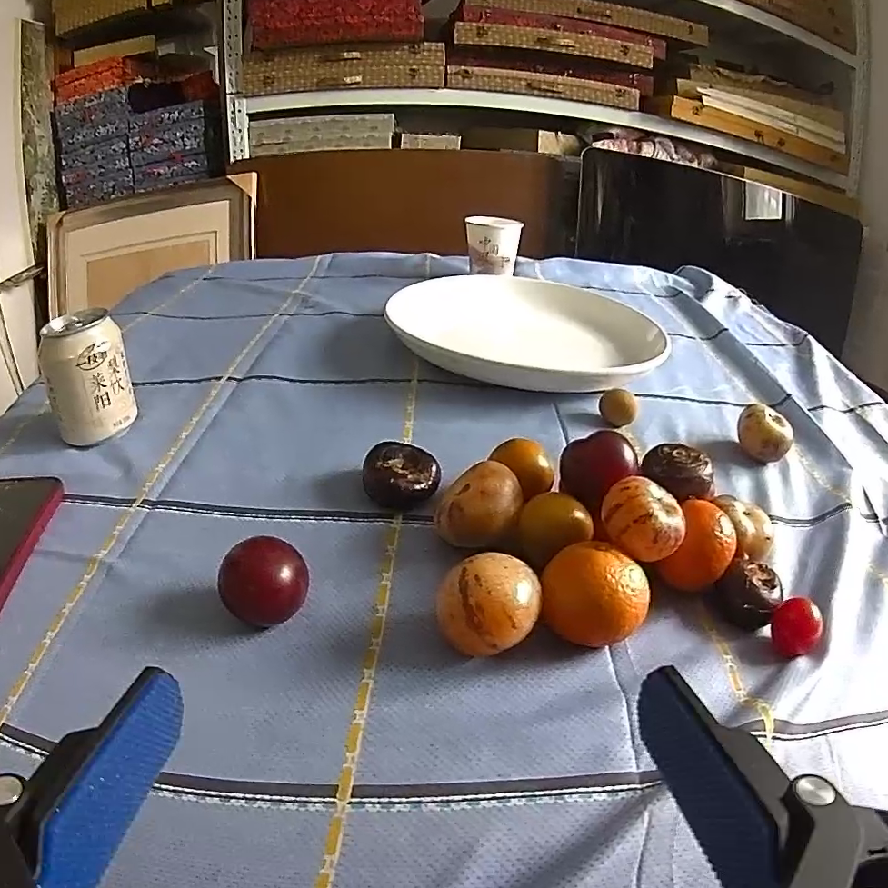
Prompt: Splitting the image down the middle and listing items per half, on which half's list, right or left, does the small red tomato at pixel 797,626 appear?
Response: right

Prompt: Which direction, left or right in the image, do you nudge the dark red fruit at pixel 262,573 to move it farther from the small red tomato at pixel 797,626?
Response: left

